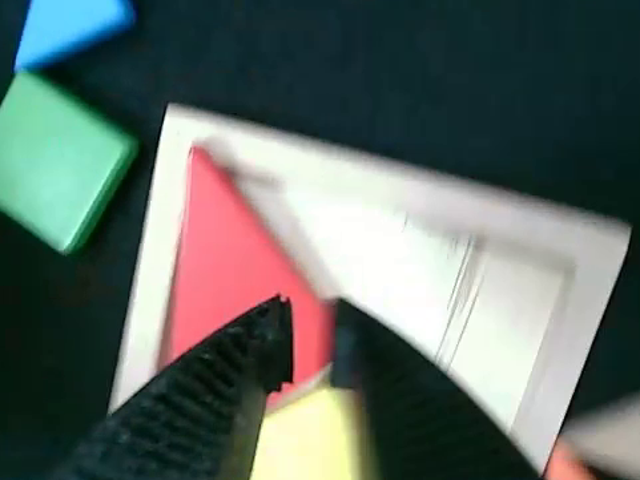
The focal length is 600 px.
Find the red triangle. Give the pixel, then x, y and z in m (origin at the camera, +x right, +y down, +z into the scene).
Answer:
[228, 270], at (-0.025, 0.008, 0.164)

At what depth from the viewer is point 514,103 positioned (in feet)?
0.49

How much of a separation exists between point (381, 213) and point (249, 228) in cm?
3.5

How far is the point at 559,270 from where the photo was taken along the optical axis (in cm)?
15.5

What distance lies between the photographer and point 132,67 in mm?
161

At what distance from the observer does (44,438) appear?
0.628 ft

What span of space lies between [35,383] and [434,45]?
0.15m

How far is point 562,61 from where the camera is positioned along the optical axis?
14.7cm

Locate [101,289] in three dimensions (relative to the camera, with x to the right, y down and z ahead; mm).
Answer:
(-63, 14, 177)

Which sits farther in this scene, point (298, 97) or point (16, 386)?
point (16, 386)

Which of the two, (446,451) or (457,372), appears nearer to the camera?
(446,451)

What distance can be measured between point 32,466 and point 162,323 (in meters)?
0.07

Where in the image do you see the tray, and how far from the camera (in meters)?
(447, 196), 0.156 meters

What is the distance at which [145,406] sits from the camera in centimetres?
9.8

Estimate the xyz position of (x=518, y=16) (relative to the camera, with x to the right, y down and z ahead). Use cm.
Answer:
(4.8, -5.4, 14.6)

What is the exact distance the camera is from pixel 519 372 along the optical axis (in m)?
0.16

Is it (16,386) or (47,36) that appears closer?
(47,36)

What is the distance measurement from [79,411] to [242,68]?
11.5 cm

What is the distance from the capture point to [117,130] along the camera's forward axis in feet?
0.54
